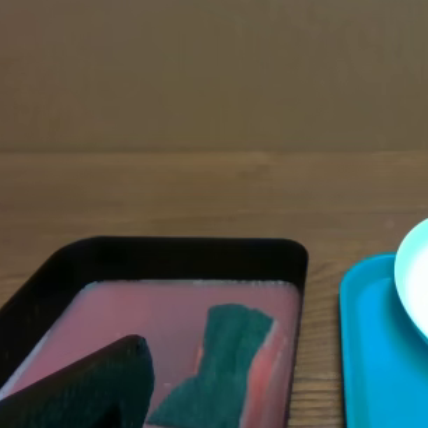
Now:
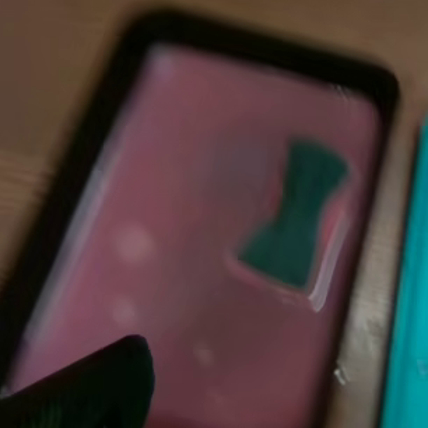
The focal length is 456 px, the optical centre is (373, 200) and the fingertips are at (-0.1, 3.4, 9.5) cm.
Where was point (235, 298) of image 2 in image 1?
out of view
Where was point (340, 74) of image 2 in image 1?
[258, 272]
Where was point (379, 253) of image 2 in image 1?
[318, 404]
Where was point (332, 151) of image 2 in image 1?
[252, 308]
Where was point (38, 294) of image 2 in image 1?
out of view
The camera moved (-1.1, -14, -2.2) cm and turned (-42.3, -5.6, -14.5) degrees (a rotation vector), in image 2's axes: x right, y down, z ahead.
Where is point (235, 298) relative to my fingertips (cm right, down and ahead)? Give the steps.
In image 1: out of view, so can't triangulate
Depth ≈ 28.5 cm
Right of the camera = (x - centre x) * depth / focal length = (235 - 373) * 28.5 / 456 = -8.6 cm
Down from the camera = (y - centre y) * depth / focal length = (298 - 200) * 28.5 / 456 = 6.1 cm
Offset = (right, down, depth) - fingertips = (-8.6, 6.1, 28.5) - (-0.1, 3.4, 9.5) = (-8.5, 2.7, 19.0) cm
Between the fingers? no
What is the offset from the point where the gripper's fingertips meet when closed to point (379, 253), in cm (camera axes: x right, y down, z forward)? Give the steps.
In image 1: (318, 404)
Lens distortion: small
Corrected for the turn = (318, 404) rotated by (42.3, 5.6, 14.5) degrees = (361, 39)
Disparity in y = 39 - 253 = -214 px
Pixels from centre = 39 - 200 = -161 px
Depth = (focal length * move down - pixels from centre * move ahead) / disparity = (456 * (-14) - (-161) * (-2.2)) / (-214) = (-6384 - 354.2) / (-214) = -6738.2 / (-214) = 31.5 cm
Right of the camera = (x - centre x) * depth / focal length = (379 - 373) * 31.5 / 456 = 0.4 cm
Down from the camera = (y - centre y) * depth / focal length = (253 - 200) * 31.5 / 456 = 3.7 cm
Offset = (right, down, depth) - fingertips = (0.4, 3.7, 31.5) - (-0.1, 3.4, 9.5) = (0.5, 0.3, 22.0) cm
Between the fingers? no
